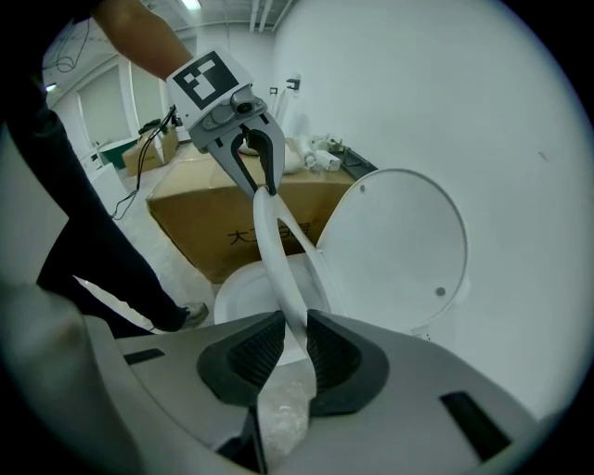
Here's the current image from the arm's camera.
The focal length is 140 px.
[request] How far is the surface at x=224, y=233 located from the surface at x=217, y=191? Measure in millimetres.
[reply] roughly 167 mm
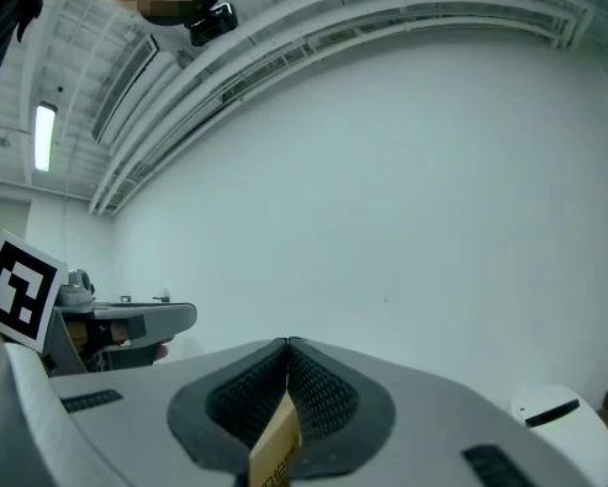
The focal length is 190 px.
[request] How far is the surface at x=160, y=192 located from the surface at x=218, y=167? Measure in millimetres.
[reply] roughly 930 mm
